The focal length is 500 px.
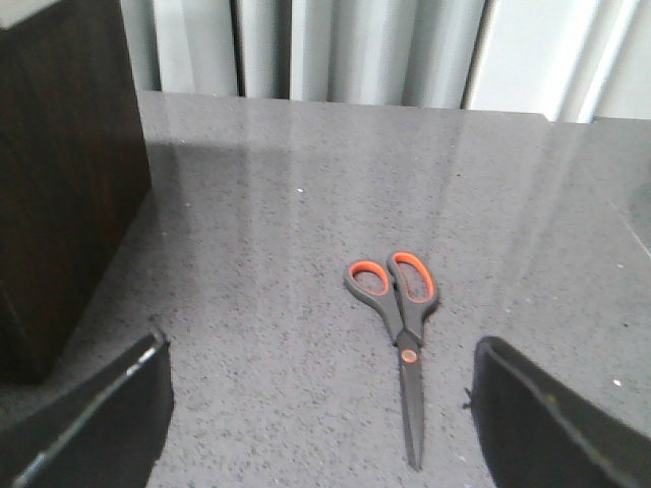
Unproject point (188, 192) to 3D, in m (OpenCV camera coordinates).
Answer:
(-0.148, -0.043, 0.527)

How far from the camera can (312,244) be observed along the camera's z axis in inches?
18.57

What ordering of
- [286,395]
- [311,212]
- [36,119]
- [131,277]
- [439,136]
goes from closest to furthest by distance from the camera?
[36,119], [286,395], [131,277], [311,212], [439,136]

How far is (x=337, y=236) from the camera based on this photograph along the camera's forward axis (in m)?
0.484

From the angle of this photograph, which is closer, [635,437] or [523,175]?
[635,437]

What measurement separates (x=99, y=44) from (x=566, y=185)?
0.502 m

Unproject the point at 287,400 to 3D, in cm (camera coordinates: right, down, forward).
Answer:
(-2.8, 11.3, 33.8)

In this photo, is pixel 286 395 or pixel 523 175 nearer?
pixel 286 395

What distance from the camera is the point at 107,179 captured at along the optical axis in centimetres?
41.0

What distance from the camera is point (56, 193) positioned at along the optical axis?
327 millimetres

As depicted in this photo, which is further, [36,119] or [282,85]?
[282,85]

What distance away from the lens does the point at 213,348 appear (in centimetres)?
36.8

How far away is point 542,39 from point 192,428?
0.643 metres

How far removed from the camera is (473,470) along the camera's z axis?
1.009 feet

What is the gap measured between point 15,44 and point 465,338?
0.355 metres

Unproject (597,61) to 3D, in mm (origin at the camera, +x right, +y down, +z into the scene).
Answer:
(364, -233, 681)

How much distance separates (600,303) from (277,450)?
30.1 centimetres

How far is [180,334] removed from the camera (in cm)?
37.5

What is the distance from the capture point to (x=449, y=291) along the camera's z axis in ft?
1.419

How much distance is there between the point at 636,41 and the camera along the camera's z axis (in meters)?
0.675

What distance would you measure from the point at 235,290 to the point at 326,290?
0.250 feet

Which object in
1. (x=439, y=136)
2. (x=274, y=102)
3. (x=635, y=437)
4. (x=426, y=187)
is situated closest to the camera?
(x=635, y=437)

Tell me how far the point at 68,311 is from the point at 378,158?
38.3 centimetres
